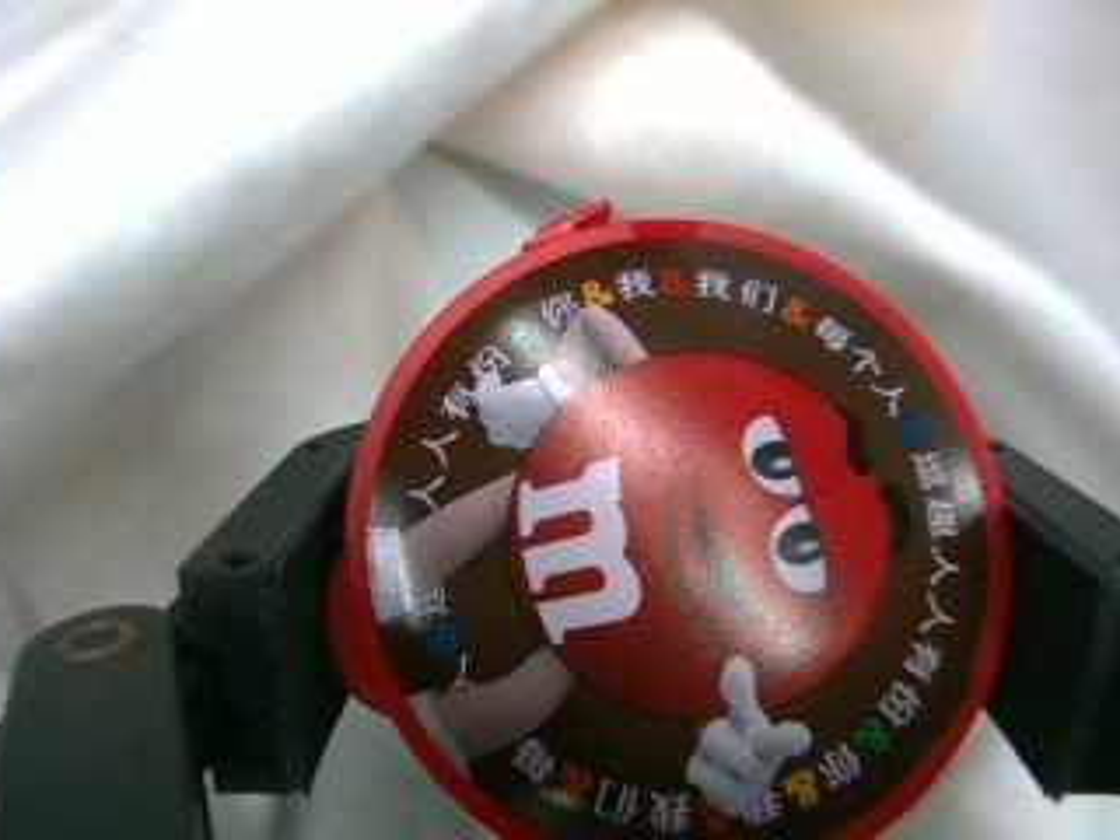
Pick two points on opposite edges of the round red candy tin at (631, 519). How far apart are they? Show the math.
Real span ≈ 6.7 cm
Edge pixels: (348, 519), (1002, 519)
Span in pixels = 1002 - 348 = 654 px
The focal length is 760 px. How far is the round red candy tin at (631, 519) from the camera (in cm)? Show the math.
Distance from the camera = focal length · real span / span in pixels = 760 · 6.7 / 654 = 7.8 cm
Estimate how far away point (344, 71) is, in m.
0.116
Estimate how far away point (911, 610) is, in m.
0.076
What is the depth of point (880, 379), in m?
0.081
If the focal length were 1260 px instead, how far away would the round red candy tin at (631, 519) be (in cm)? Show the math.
Distance from the camera = focal length · real span / span in pixels = 1260 · 6.7 / 654 = 12.9 cm
